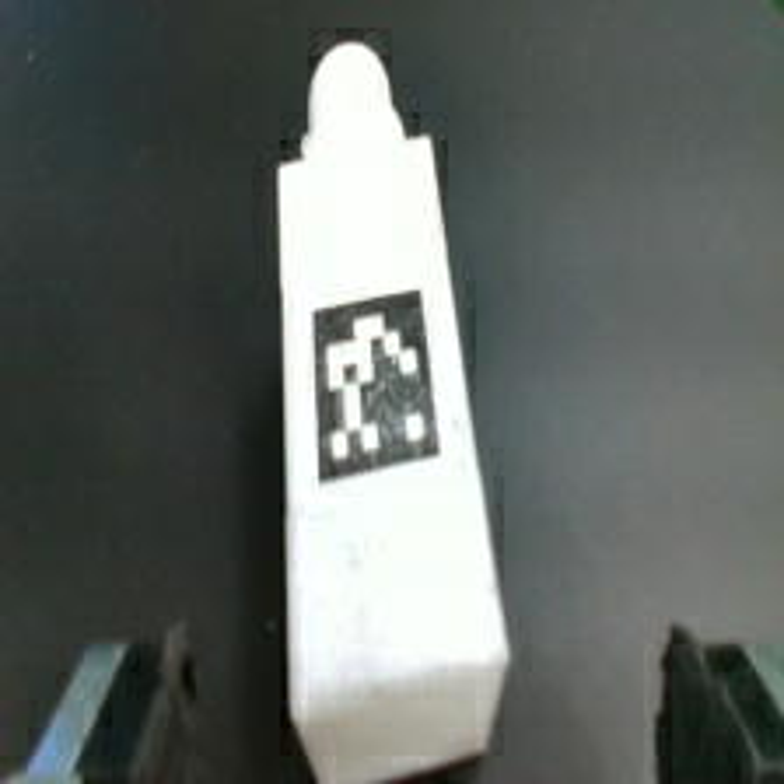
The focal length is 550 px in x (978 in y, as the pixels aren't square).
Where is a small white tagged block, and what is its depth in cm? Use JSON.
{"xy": [397, 649], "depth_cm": 7.9}
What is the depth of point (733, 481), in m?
0.121
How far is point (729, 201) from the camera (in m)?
0.147
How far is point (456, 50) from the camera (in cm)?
16.7
